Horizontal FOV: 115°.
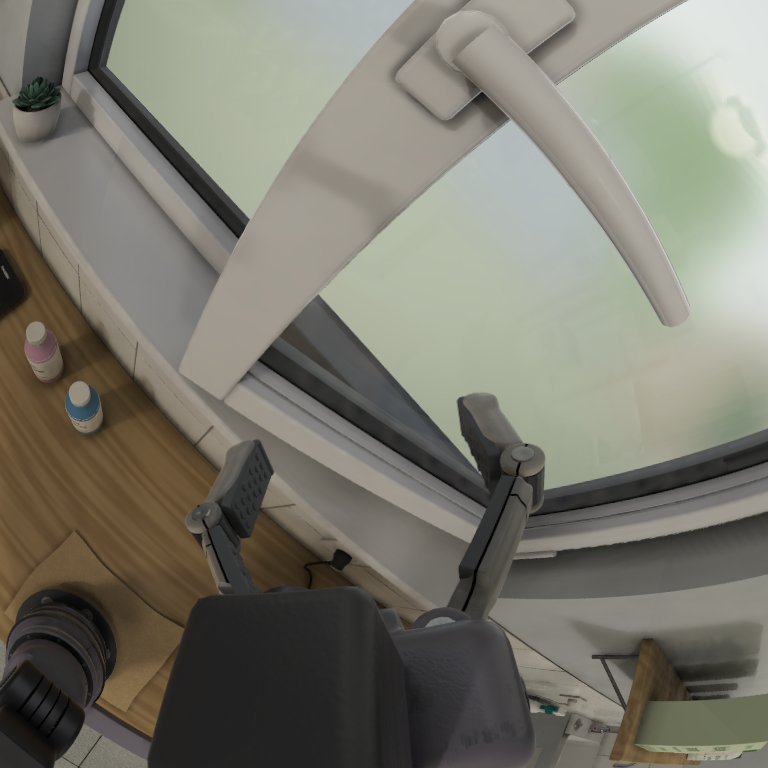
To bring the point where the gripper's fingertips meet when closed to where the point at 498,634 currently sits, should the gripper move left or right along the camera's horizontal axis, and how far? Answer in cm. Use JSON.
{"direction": "right", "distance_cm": 2.5}

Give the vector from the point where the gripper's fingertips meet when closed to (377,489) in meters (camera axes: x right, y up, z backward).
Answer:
(0.000, -0.109, -0.338)

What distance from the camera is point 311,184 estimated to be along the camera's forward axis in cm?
16.9

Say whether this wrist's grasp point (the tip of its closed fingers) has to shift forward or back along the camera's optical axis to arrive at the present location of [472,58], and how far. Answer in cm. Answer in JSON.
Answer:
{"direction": "back", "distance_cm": 5.6}

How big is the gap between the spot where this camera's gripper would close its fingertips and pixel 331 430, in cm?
28.5

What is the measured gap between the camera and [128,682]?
45.6cm

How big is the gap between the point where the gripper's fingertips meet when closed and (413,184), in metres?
0.117

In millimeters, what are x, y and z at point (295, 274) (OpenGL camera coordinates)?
(-53, 66, -221)

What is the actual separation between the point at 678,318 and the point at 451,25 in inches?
4.90

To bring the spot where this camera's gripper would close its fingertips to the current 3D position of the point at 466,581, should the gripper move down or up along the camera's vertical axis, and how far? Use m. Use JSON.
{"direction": "down", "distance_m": 0.017}

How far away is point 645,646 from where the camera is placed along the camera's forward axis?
1.395 feet

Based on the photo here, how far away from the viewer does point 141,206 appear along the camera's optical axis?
436mm

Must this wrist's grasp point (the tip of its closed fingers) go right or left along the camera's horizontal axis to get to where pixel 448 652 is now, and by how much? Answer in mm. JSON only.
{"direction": "right", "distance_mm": 17}

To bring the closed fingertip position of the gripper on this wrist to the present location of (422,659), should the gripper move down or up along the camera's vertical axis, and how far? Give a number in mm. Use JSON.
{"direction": "down", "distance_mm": 17}

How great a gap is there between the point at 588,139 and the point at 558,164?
0.012 meters

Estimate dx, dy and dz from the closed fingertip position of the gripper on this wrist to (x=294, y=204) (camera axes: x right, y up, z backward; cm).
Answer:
(-3.8, 11.6, -5.3)

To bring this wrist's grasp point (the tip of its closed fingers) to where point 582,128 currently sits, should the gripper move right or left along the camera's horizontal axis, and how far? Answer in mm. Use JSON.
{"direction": "right", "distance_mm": 62}

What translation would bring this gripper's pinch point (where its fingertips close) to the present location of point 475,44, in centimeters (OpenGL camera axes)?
(3.1, 10.8, 6.0)

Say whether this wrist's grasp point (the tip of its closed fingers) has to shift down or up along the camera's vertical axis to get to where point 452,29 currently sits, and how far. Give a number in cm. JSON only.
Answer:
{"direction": "up", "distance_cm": 11.6}
